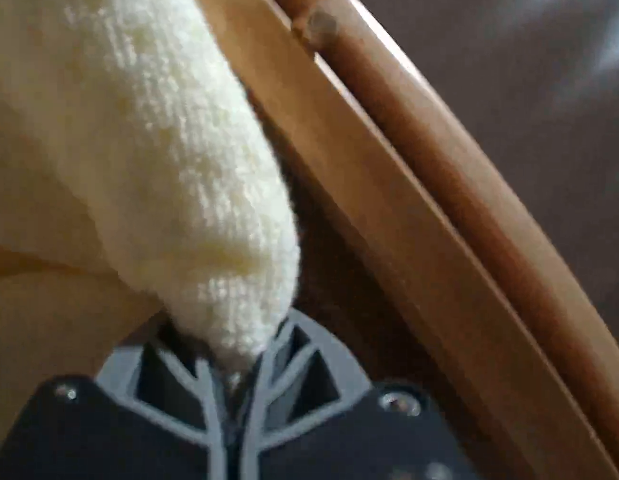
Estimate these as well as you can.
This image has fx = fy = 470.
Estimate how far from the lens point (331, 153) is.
Around 123 mm.
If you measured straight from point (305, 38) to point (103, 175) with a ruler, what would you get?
Close to 64 mm.
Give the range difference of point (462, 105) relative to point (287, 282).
It's 952 mm farther away.
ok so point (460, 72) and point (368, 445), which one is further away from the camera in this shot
Point (460, 72) is more distant.
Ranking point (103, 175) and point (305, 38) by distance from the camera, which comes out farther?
The farther one is point (305, 38).
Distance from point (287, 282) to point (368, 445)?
38 mm
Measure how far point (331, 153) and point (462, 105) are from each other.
I'd say 1029 mm.
